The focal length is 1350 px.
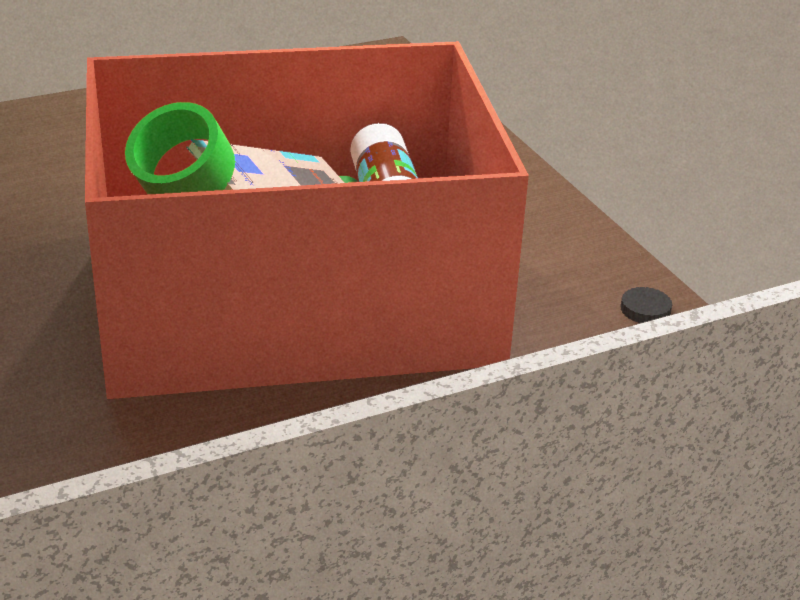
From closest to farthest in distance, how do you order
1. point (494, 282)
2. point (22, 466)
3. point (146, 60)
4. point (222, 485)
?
point (222, 485) < point (22, 466) < point (494, 282) < point (146, 60)

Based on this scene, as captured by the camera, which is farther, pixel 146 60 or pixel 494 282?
pixel 146 60

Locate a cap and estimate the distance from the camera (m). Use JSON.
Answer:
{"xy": [645, 304], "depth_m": 1.449}

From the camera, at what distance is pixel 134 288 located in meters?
1.239

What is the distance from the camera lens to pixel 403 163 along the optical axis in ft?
4.684

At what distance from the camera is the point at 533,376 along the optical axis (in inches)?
40.52

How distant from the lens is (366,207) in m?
1.234

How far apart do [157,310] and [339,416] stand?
345mm

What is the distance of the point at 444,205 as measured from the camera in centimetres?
124.8

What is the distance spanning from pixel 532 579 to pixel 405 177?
449 millimetres

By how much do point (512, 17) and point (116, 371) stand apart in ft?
11.105

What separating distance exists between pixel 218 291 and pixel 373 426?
329 mm

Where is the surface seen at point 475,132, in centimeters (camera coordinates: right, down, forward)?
(7.9, -17.5, 141.3)

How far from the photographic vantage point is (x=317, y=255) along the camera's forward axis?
125.4cm

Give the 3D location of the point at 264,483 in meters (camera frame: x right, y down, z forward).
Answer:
(-0.097, 0.131, 0.964)

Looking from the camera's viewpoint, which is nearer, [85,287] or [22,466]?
[22,466]

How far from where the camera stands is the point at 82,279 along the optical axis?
1.471 m

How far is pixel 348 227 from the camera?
4.078 feet
